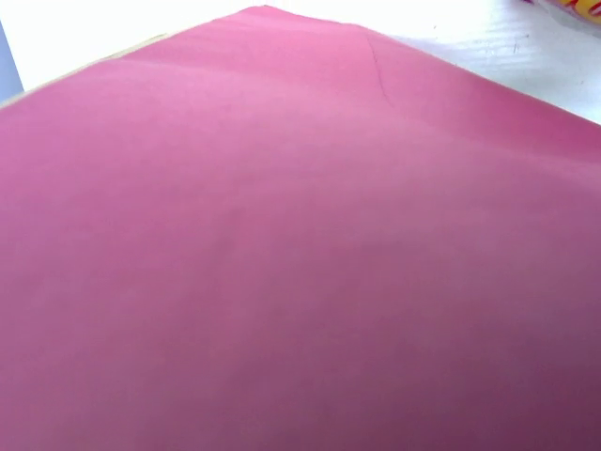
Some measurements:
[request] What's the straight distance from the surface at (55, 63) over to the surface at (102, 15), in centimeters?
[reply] My estimate is 10.7 centimeters.
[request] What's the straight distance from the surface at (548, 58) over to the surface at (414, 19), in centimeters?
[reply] My estimate is 7.4 centimeters.
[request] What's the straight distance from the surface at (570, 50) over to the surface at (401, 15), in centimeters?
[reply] My estimate is 8.9 centimeters.
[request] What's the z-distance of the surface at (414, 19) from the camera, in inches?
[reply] Somewhere near 8.2 inches.
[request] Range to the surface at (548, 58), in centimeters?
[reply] Depth: 18.5 centimeters.
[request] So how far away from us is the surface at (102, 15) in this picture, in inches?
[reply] About 13.2 inches.
